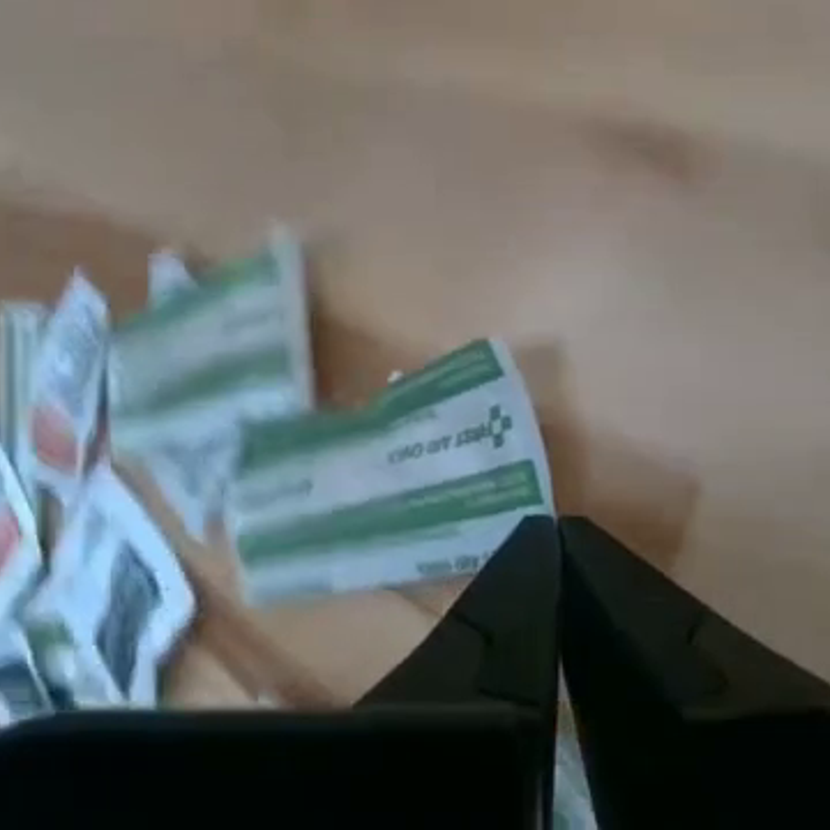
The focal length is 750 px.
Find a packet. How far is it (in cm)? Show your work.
Pixel: (383, 492)
Endpoints: (358, 412), (414, 580)
Size in the image = sqrt((414 - 358)^2 + (580 - 412)^2) = 177 px
True size: about 3.2 cm
Distance from the camera = focal length * true size / size in the image = 750 * 3.2 / 177 = 13.6 cm
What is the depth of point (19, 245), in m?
0.22
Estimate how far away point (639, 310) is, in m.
0.10
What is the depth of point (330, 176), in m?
0.14
